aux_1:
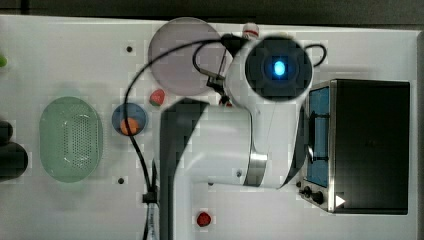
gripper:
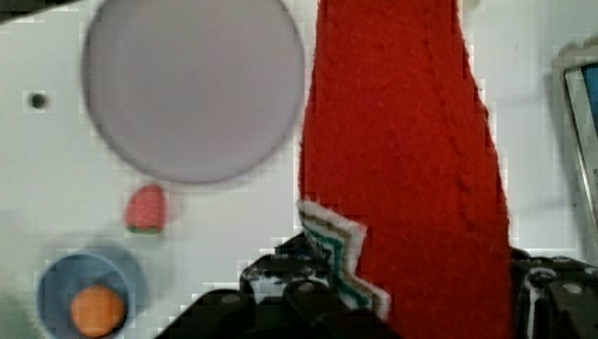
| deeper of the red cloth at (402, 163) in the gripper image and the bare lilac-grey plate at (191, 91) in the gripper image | The bare lilac-grey plate |
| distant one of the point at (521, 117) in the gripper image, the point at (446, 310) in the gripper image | The point at (521, 117) in the gripper image |
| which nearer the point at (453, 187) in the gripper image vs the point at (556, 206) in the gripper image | The point at (453, 187) in the gripper image |
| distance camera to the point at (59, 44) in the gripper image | 0.479 metres |
